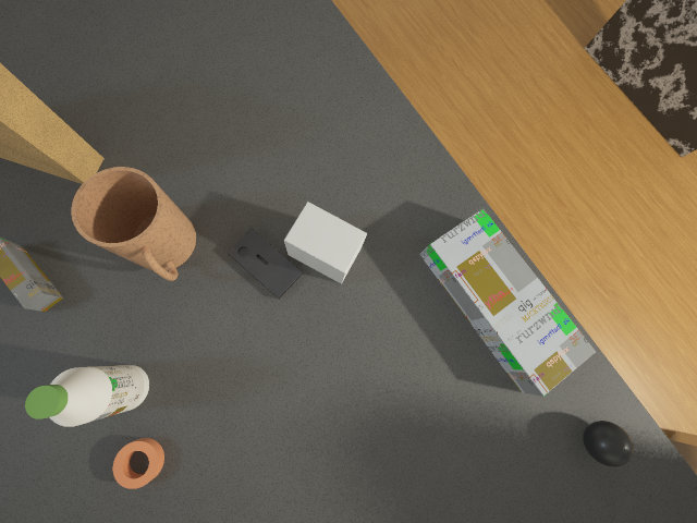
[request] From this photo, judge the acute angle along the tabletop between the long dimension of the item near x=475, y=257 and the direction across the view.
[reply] 55 degrees
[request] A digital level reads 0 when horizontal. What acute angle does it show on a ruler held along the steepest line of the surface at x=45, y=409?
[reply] 1 degree
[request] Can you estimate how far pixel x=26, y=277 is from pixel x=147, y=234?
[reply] 0.211 m
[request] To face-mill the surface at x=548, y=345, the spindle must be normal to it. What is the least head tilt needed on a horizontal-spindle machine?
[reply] 90 degrees
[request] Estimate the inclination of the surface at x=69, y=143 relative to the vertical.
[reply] 0 degrees
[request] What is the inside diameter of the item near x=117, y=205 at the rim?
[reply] 0.090 m
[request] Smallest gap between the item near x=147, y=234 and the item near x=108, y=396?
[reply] 0.120 m
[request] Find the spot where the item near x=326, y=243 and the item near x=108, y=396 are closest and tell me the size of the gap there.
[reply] 0.254 m
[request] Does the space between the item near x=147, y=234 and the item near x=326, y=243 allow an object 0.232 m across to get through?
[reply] No
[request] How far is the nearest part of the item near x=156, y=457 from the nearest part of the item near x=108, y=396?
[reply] 0.039 m
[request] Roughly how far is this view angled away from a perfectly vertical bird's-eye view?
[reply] 15 degrees
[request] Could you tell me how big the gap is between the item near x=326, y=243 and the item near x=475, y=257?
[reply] 0.093 m
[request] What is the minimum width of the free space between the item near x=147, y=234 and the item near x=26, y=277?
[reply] 0.106 m
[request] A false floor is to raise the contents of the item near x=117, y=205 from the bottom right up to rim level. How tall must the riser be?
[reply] 0.131 m
